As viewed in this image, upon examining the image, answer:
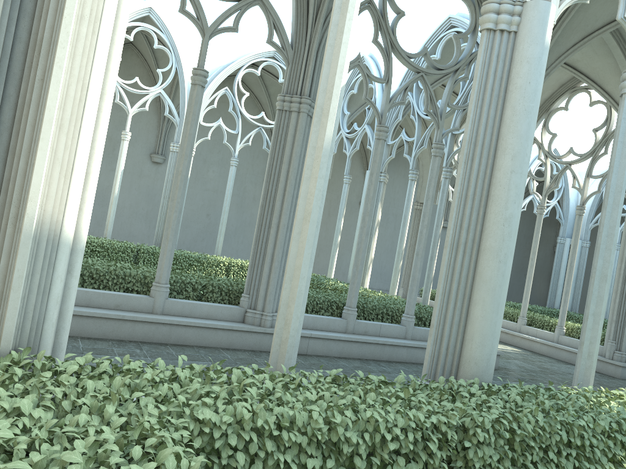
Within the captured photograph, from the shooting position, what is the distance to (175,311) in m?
8.12

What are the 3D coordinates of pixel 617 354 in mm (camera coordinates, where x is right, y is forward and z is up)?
(7108, 12644, -2802)

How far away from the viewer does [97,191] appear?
762 inches

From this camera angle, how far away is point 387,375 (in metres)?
8.27

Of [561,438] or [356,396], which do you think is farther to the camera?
[561,438]

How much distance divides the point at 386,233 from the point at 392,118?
1074 cm

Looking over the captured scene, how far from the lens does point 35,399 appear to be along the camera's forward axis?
2.31 m

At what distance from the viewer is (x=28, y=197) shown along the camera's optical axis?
288cm

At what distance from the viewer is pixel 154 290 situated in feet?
26.2

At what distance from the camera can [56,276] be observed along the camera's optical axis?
313 cm

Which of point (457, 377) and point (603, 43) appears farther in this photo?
point (603, 43)

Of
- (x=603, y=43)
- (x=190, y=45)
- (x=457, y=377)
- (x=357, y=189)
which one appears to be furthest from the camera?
(x=357, y=189)

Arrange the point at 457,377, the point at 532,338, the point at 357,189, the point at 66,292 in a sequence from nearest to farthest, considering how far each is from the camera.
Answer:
the point at 66,292, the point at 457,377, the point at 532,338, the point at 357,189

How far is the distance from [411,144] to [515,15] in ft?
54.3

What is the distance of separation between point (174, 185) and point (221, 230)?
909cm

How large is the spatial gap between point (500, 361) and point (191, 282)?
709cm

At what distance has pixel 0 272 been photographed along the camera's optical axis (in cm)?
290

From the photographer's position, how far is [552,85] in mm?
15509

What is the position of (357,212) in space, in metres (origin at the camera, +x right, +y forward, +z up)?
(2.00, 24.15, 0.97)

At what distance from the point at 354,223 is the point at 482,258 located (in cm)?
1966

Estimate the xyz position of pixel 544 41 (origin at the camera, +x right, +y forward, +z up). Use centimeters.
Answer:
(190, 445, 158)

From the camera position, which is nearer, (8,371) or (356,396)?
(8,371)

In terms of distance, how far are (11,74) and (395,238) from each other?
22830 millimetres
